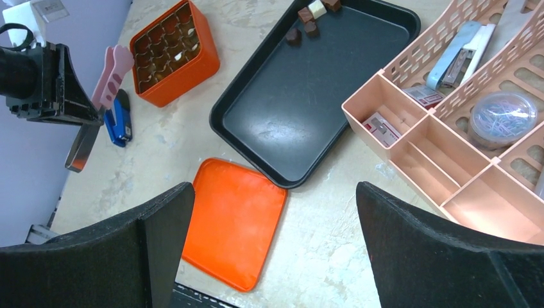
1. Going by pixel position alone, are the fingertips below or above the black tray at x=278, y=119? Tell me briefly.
The fingertips appear below the black tray at x=278, y=119 in the image.
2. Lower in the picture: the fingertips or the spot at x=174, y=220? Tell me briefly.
The spot at x=174, y=220 is lower in the picture.
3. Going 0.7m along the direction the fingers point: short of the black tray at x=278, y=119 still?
no
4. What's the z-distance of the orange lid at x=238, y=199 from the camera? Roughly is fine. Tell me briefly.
Depth: 0.48m.
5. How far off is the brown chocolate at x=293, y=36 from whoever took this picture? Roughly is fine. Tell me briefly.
0.51m or so.
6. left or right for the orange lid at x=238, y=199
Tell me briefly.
My answer: left.
